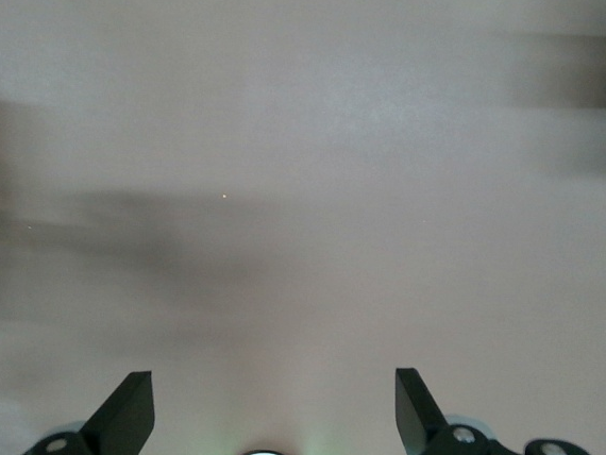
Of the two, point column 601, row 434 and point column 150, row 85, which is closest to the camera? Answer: point column 150, row 85
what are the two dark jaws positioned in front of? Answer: they're in front of a plain greyish surface.
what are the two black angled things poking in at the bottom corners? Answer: gripper fingers
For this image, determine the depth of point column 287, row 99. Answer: about 60.1 cm
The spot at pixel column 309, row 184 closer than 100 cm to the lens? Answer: yes
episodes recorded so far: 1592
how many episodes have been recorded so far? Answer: 1592 episodes have been recorded so far.
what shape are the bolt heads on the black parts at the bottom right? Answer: they look round.
